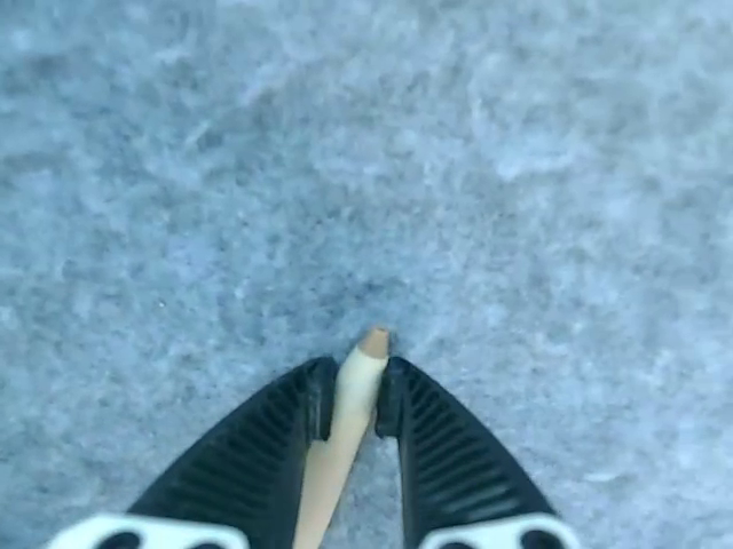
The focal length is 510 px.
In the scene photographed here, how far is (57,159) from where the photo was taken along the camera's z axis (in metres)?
0.111

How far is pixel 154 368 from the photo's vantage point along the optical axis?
128 mm

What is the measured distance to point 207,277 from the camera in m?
0.119

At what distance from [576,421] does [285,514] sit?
0.248 ft

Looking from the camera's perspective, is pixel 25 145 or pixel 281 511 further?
pixel 25 145

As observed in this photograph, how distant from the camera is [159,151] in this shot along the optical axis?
109mm

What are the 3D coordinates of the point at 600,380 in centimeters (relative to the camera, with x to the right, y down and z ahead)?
(5.2, 2.5, 12.4)

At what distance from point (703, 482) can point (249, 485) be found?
11.6cm

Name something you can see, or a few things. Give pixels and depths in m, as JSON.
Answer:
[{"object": "pencil", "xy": [353, 388], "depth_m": 0.120}]

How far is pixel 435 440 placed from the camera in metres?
0.098

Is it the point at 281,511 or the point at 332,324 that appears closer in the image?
the point at 281,511

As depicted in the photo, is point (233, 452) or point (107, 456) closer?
point (233, 452)

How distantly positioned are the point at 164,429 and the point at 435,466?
77 mm

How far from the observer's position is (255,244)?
0.381 feet

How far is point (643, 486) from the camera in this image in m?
0.134

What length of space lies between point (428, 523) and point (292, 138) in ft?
0.252

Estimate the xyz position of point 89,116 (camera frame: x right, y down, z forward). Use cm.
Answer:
(-6.0, -3.3, 10.7)

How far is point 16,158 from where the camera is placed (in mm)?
111
